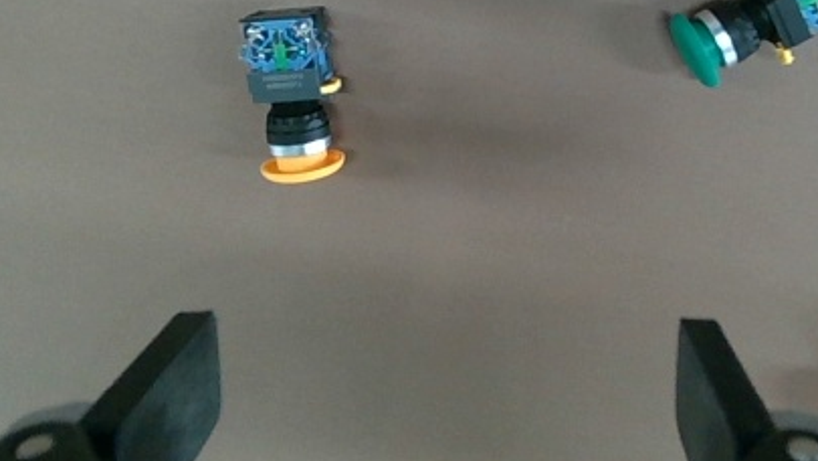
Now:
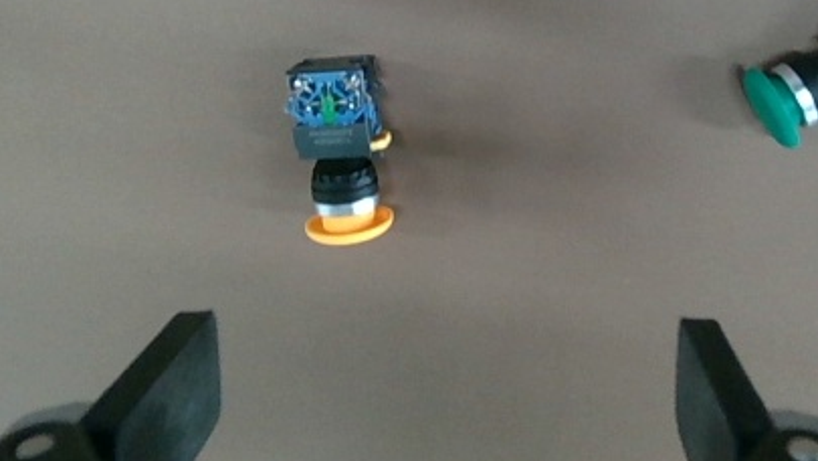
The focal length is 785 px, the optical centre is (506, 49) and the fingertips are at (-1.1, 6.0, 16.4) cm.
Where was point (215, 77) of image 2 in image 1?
[172, 30]
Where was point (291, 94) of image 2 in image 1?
[245, 41]
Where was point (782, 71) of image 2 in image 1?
[704, 16]
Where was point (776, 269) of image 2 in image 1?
[706, 205]
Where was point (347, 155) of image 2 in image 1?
[298, 98]
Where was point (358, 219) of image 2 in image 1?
[310, 159]
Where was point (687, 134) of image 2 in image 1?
[619, 78]
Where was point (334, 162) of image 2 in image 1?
[286, 105]
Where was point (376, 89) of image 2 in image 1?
[326, 38]
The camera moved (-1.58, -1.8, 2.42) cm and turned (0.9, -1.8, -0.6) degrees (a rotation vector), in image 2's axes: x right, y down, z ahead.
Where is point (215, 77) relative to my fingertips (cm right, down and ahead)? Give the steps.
Match in image 1: (172, 30)
Lens distortion: small
With the camera's turn undone = (172, 30) rotated by (-0.9, 1.8, 0.6) degrees = (201, 39)
Disparity in y = 39 − 77 = -38 px
Pixels from centre = 39 − 49 = -10 px
Depth = (focal length × move down − pixels from centre × move ahead) / disparity = (785 × (-1.8) − (-10) × 2.42) / (-38) = (-1413 − (-24.2)) / (-38) = -1388.8 / (-38) = 36.5 cm
Right of the camera = (x − centre x) × depth / focal length = (215 − 506) × 36.5 / 785 = -13.5 cm
Down from the camera = (y − centre y) × depth / focal length = (77 − 49) × 36.5 / 785 = 1.3 cm
Offset = (right, down, depth) − fingertips = (-13.5, 1.3, 36.5) − (-1.1, 6.0, 16.4) = (-12.4, -4.7, 20.1) cm
Between the fingers? no
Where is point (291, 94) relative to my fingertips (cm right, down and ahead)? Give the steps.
Match in image 1: (245, 41)
Lens distortion: small
With the camera's turn undone = (245, 41) rotated by (-0.9, 1.8, 0.6) degrees = (272, 51)
Disparity in y = 51 − 94 = -43 px
Pixels from centre = 51 − 49 = 2 px
Depth = (focal length × move down − pixels from centre × move ahead) / disparity = (785 × (-1.8) − 2 × 2.42) / (-43) = (-1413 − 4.84) / (-43) = -1417.84 / (-43) = 33.0 cm
Right of the camera = (x − centre x) × depth / focal length = (291 − 506) × 33.0 / 785 = -9.0 cm
Down from the camera = (y − centre y) × depth / focal length = (94 − 49) × 33.0 / 785 = 1.9 cm
Offset = (right, down, depth) − fingertips = (-9.0, 1.9, 33.0) − (-1.1, 6.0, 16.4) = (-7.9, -4.1, 16.6) cm
Between the fingers? no
